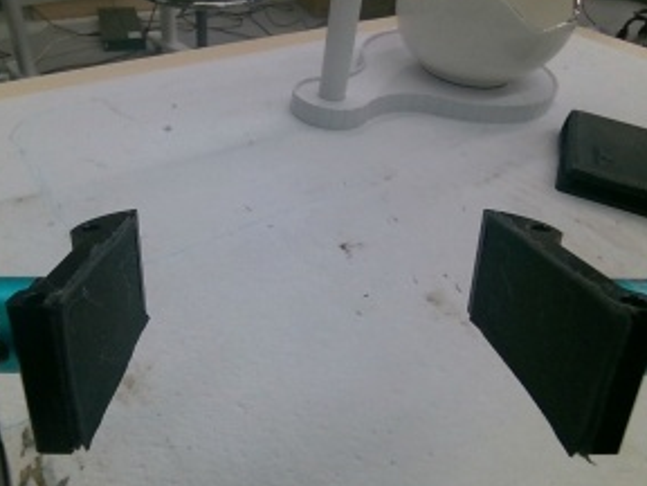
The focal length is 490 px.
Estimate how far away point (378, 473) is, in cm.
16.7
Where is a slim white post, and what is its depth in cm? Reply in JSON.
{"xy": [335, 61], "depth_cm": 33.9}
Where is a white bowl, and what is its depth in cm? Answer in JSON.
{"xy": [484, 16], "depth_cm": 33.4}
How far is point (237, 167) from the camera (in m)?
0.304
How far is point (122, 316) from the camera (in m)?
0.093
